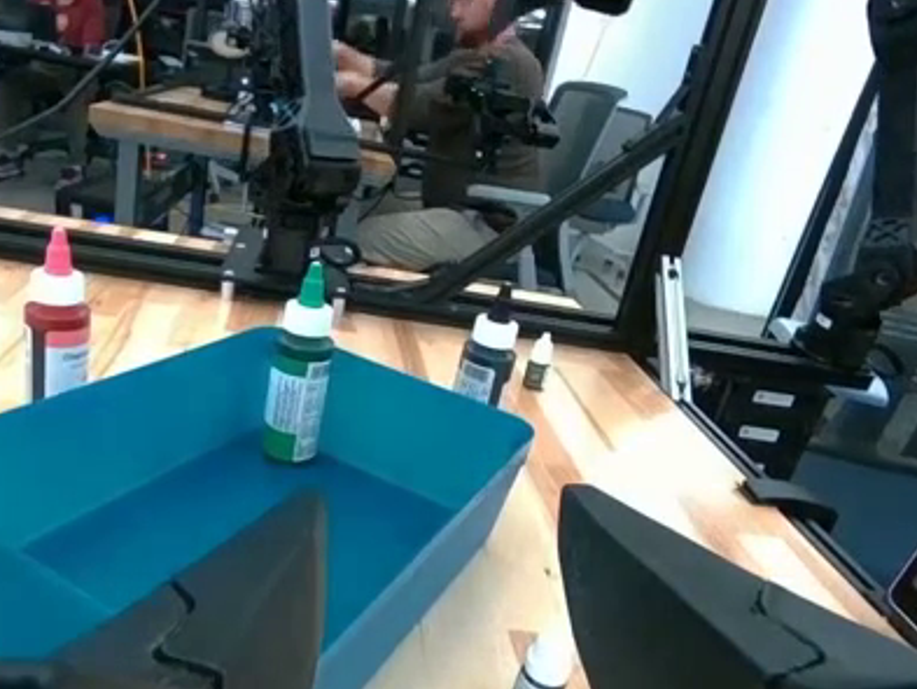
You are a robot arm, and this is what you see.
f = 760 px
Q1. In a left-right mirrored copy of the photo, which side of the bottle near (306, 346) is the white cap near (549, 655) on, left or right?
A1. left

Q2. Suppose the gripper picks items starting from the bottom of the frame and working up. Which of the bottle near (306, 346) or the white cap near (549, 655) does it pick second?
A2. the bottle

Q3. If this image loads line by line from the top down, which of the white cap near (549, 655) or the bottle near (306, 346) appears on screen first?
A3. the bottle

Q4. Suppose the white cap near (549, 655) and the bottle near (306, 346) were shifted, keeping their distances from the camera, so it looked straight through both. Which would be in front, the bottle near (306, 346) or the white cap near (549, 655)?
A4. the white cap

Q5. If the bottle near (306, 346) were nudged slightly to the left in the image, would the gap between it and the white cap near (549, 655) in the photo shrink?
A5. no

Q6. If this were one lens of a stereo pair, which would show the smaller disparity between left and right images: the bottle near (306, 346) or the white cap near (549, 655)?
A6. the bottle

